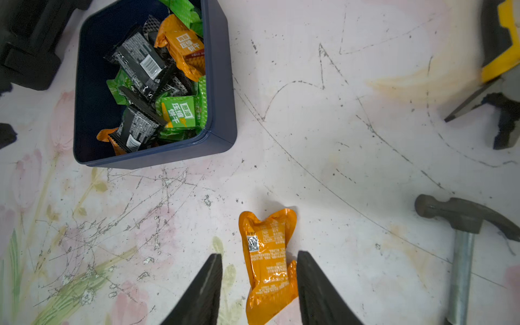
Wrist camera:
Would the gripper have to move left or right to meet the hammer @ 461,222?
Right.
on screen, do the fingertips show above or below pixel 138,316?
The fingertips appear above pixel 138,316 in the photo.
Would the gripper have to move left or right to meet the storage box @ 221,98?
Left.
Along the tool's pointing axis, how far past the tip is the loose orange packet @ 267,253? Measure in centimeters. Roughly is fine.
Around 5 centimeters.
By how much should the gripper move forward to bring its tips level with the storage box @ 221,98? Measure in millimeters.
Around 133 millimeters.
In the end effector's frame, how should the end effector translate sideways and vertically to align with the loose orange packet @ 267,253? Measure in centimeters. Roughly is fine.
Right by 1 centimeter and down by 6 centimeters.
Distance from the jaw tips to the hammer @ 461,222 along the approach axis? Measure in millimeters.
Around 44 millimeters.
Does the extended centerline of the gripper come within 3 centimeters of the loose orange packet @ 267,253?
No.
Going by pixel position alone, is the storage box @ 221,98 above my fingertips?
Yes.
